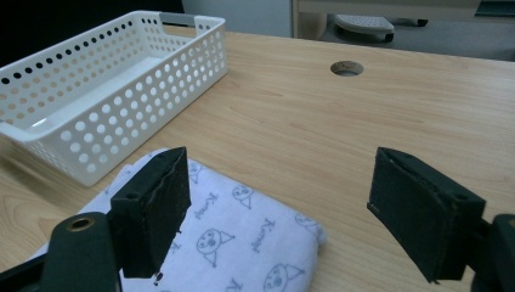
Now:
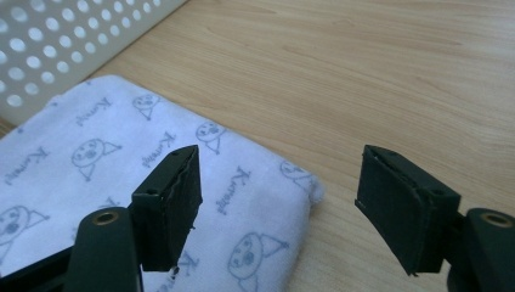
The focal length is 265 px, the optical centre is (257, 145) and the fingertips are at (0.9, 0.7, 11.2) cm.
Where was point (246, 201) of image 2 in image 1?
[273, 242]
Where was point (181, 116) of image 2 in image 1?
[220, 180]
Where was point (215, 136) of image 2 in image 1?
[247, 196]
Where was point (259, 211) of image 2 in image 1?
[283, 249]
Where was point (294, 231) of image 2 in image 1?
[308, 262]
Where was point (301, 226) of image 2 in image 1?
[313, 259]
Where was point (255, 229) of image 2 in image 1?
[281, 261]
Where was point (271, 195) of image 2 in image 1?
[290, 237]
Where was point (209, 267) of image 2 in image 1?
[250, 289]
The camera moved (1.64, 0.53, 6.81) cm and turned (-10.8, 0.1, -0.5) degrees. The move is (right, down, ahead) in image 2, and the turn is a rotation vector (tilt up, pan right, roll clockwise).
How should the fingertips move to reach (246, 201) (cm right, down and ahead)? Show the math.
In image 1: (273, 242)
Lens distortion: small
Corrected for the turn = (273, 242) rotated by (10.8, -0.1, 0.5) degrees = (271, 189)
Parallax in x = 271 − 246 = 25 px
Pixels from centre = 271 − 257 = 14 px
Depth = (focal length × move right − pixels from centre × move ahead) ÷ parallax = (265 × 1.64 − 14 × 6.81) ÷ 25 = (434.6 − 95.34) ÷ 25 = 339.26 ÷ 25 = 13.6 cm
Right of the camera = (x − centre x) × depth ÷ focal length = (246 − 257) × 13.6 ÷ 265 = -0.6 cm
Down from the camera = (y − centre y) × depth ÷ focal length = (201 − 145) × 13.6 ÷ 265 = 2.9 cm
From the fingertips = (right, down, depth) − fingertips = (-0.6, 2.9, 13.6) − (0.9, 0.7, 11.2) = (-1.5, 2.2, 2.4) cm
Between the fingers? no
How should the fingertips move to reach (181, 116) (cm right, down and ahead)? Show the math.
In image 1: (220, 180)
Lens distortion: small
Corrected for the turn = (220, 180) rotated by (10.8, -0.1, 0.5) degrees = (220, 130)
Parallax in x = 220 − 181 = 39 px
Pixels from centre = 220 − 257 = -37 px
Depth = (focal length × move right − pixels from centre × move ahead) ÷ parallax = (265 × 1.64 − (-37) × 6.81) ÷ 39 = (434.6 − (-251.97)) ÷ 39 = 686.57 ÷ 39 = 17.6 cm
Right of the camera = (x − centre x) × depth ÷ focal length = (181 − 257) × 17.6 ÷ 265 = -5.0 cm
Down from the camera = (y − centre y) × depth ÷ focal length = (116 − 145) × 17.6 ÷ 265 = -1.9 cm
From the fingertips = (right, down, depth) − fingertips = (-5.0, -1.9, 17.6) − (0.9, 0.7, 11.2) = (-5.9, -2.6, 6.4) cm
Between the fingers? no
